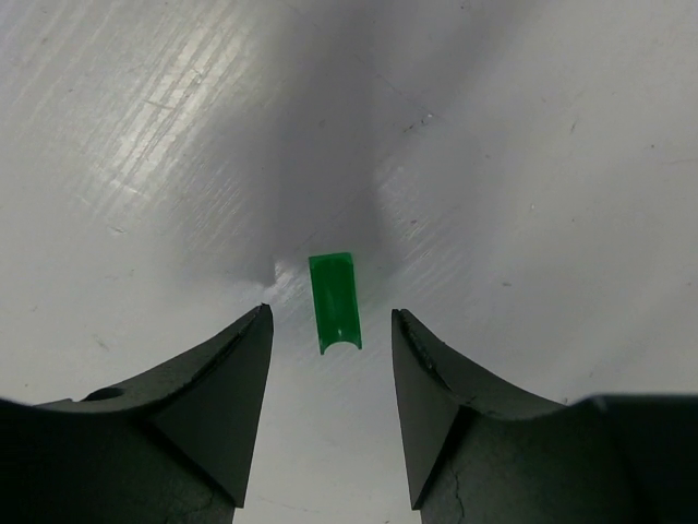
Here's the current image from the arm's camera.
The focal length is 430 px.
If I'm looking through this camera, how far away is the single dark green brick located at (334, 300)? around 15.7 centimeters
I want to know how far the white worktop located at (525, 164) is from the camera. around 15.3 centimeters
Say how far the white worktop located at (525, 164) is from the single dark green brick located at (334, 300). around 8.5 centimeters
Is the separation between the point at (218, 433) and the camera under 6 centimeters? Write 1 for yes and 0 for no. 0
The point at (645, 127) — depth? around 15.1 centimeters
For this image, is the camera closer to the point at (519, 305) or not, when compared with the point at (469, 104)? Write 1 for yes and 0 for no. 0
